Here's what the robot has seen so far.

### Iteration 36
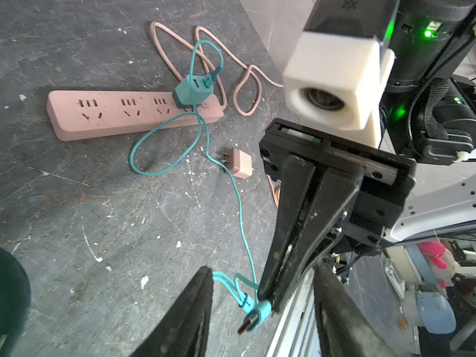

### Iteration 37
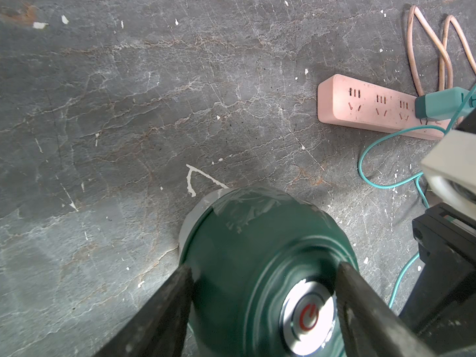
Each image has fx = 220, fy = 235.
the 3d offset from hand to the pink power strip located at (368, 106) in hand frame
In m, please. 0.11 metres right, 0.02 metres up, 0.17 metres forward
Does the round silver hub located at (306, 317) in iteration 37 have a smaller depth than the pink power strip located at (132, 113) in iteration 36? Yes
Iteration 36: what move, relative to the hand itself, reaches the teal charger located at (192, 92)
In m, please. 0.10 metres left, 0.02 metres up, 0.24 metres forward
